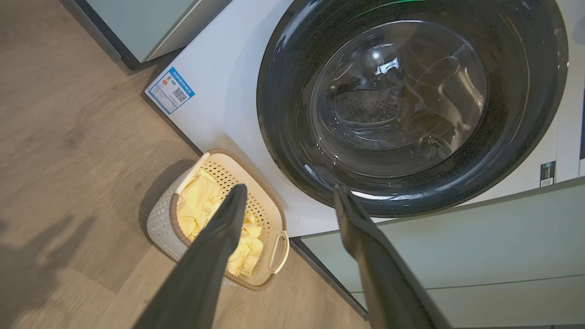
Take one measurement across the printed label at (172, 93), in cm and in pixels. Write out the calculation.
True size ≈ 7.0 cm
Edges: (160, 78), (181, 104)
Size in the image = √((181 - 160)² + (104 - 78)²) = 33 px
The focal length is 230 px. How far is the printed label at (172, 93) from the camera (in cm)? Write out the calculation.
Distance = focal length × true size / size in the image = 230 × 7.0 / 33 = 48.8 cm
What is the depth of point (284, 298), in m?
0.713
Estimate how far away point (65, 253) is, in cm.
34.5
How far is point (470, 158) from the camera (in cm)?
41.0
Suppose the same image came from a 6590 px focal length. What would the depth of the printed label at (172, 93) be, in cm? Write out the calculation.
Distance = focal length × true size / size in the image = 6590 × 7.0 / 33 = 1397.9 cm
